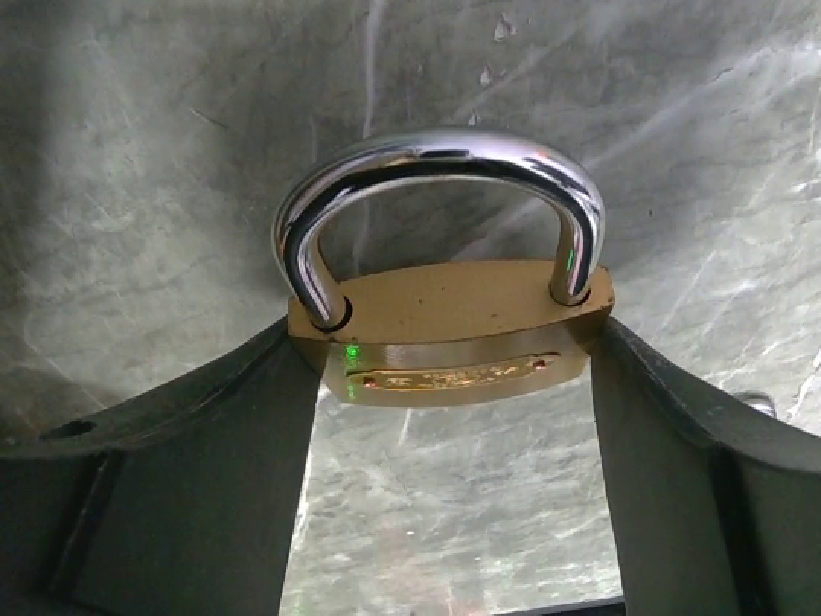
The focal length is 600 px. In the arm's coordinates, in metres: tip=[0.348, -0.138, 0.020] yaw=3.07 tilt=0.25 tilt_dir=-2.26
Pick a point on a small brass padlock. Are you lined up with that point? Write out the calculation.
Small brass padlock: pixel (482, 330)
Spot straight below the gripper: (461, 324)
Error right in the picture ~ 0.003 m
Error up in the picture ~ 0.018 m
Picture right, in the arm's axes = (cos(yaw), sin(yaw)) = (cos(3.07), sin(3.07)) = (-0.997, 0.072)
Picture up, in the arm's axes = (-sin(yaw), cos(yaw)) = (-0.072, -0.997)
Move = error right * picture right + error up * picture up = 0.003 * (-0.997, 0.072) + 0.018 * (-0.072, -0.997) = (-0.004, -0.018) m
Target = tip + move = (0.348, -0.138) + (-0.004, -0.018) = (0.344, -0.156) m
Distance to move = sqrt((-0.004)**2 + (-0.018)**2) = 0.018 m
Lined up (within 0.02 m)? 0.018 < 0.02, so yes
